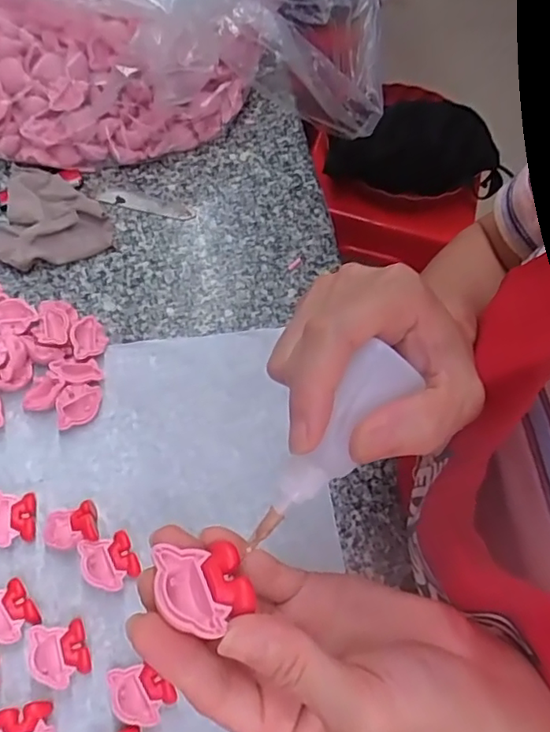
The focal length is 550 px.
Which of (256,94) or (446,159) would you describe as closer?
(256,94)

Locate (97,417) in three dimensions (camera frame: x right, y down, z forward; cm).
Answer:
(-13.2, 3.8, 41.2)

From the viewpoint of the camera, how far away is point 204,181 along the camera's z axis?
526mm

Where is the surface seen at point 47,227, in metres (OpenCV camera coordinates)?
(-0.190, -0.116, 0.464)

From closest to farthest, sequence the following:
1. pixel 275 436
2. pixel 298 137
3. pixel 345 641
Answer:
pixel 345 641 < pixel 275 436 < pixel 298 137

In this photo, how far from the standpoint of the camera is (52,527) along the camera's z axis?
0.372 meters

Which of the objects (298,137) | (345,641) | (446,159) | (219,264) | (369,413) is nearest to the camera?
(369,413)

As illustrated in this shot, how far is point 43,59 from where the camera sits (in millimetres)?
477

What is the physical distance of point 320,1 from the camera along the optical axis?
1.821ft

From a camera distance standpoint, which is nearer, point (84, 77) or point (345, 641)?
point (345, 641)

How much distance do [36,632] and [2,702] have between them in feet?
0.136

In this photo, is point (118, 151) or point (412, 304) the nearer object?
point (412, 304)

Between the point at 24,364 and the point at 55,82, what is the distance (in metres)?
0.259

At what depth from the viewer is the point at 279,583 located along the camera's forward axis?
0.230m

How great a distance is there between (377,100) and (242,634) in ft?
1.978

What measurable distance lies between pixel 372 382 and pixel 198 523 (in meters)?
0.232

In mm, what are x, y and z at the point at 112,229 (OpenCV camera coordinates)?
(-143, -121, 489)

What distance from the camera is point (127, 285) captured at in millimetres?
468

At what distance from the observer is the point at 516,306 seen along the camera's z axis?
0.272 meters

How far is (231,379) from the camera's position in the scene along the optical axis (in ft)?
1.433

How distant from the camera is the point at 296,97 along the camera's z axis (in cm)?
58.2

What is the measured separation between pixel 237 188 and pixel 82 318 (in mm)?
196
